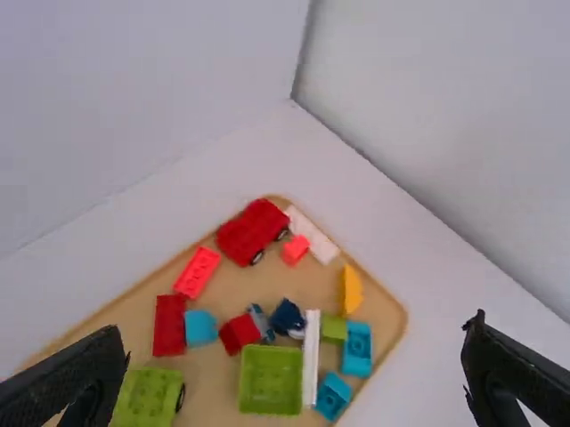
**Tell me whether the yellow curved block sits left of the fingers.**
No.

**How far is the yellow curved block from where the picture was taken in cm? Leave out the unit.**
43.4

